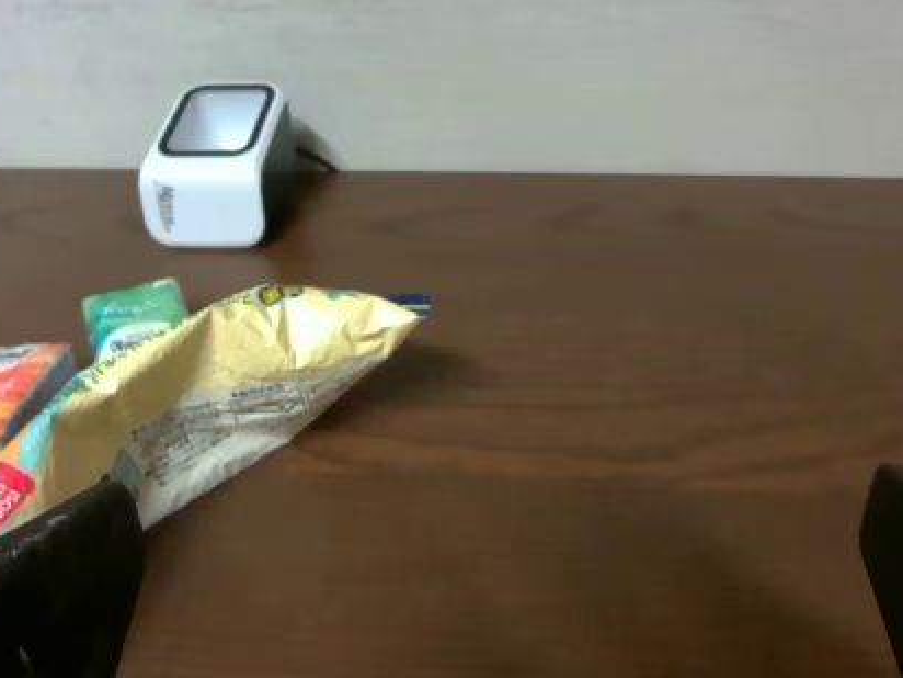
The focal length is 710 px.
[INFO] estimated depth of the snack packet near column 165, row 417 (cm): 27.9
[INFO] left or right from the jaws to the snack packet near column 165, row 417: left
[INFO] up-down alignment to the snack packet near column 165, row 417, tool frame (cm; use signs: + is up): -9.4
